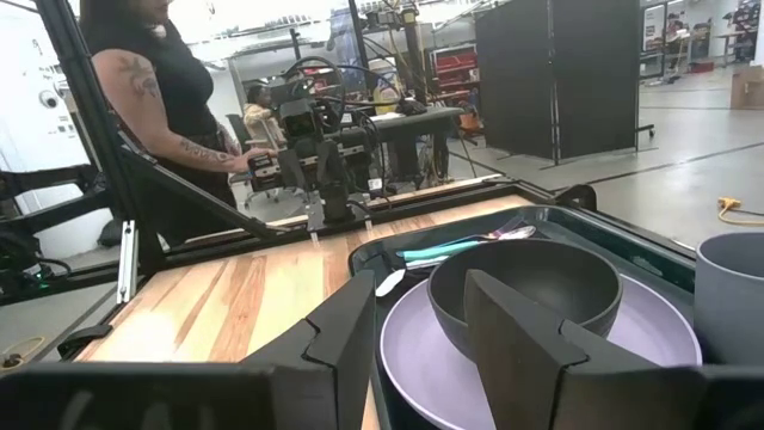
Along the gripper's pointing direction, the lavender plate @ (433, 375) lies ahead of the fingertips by 17.5 cm.
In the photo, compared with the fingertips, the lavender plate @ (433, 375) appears lower.
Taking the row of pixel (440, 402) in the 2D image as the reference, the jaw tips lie above it.
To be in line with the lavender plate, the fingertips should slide 3.4 cm right.
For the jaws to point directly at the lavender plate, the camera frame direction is down.
